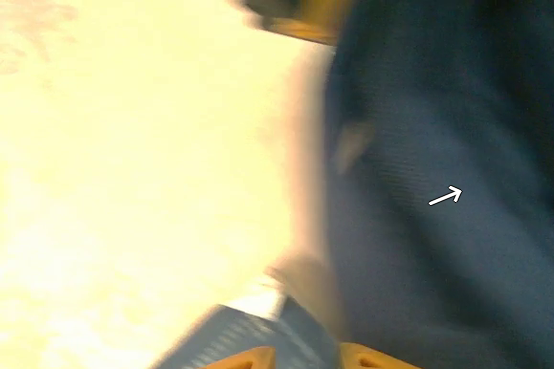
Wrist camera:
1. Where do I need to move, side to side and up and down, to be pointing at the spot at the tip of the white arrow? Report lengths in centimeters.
Move the gripper 6.2cm to the right and 1.7cm up.
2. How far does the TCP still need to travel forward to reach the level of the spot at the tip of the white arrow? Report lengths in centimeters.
Around 7.5cm forward.
